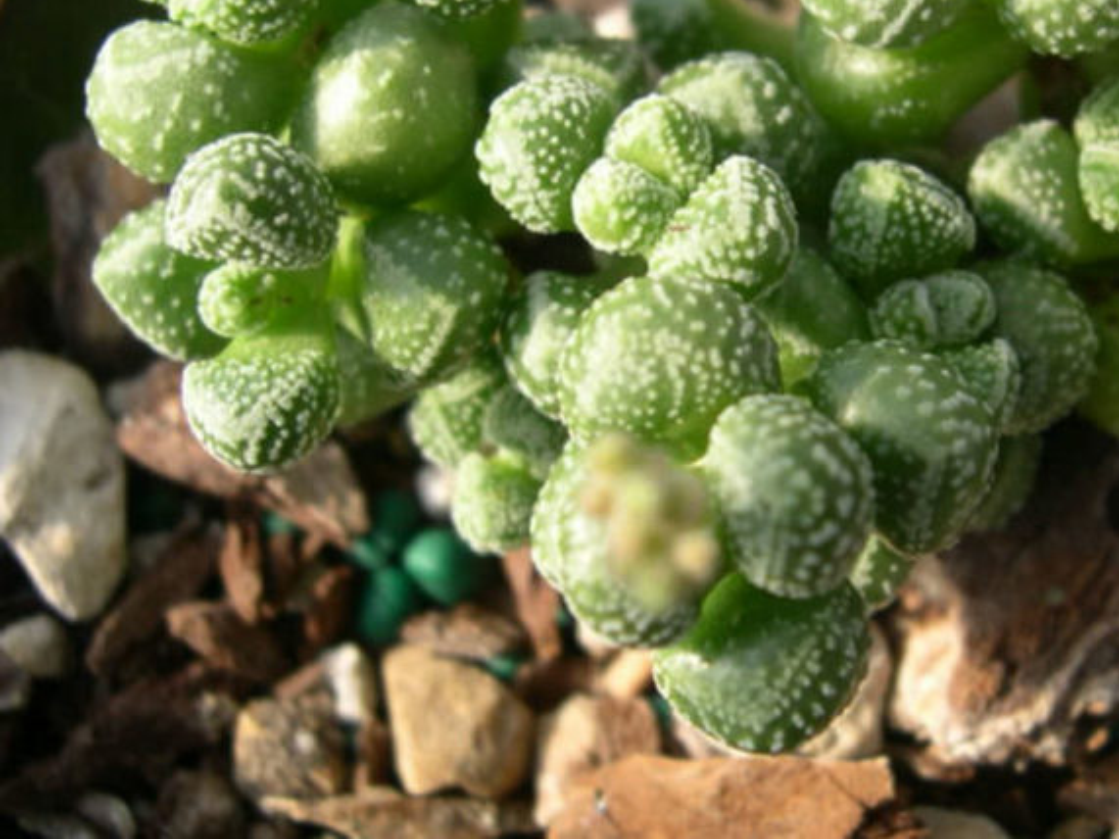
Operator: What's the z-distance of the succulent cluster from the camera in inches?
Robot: 4.2
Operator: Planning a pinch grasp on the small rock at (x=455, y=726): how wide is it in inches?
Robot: 0.3
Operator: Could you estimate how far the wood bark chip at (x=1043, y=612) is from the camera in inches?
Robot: 5.1
